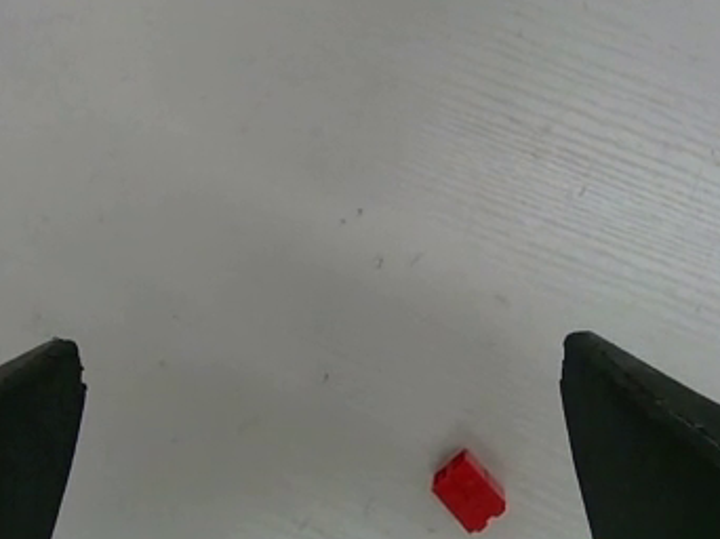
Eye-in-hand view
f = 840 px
Question: Quick one: depth of the small red lego at (468, 487)? Measure in cm. Return JSON.
Answer: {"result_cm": 27.5}

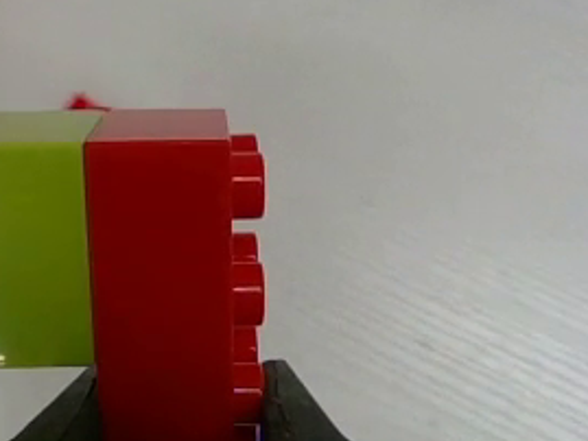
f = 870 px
Question: Quick one: depth of the red brick at (162, 308)? Measure in cm. Return JSON.
Answer: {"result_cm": 11.7}

